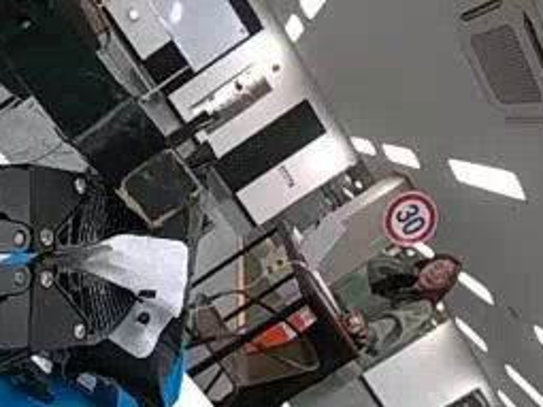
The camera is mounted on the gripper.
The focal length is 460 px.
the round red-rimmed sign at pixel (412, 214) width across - 0.43 metres
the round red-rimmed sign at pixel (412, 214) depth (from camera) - 3.92 metres
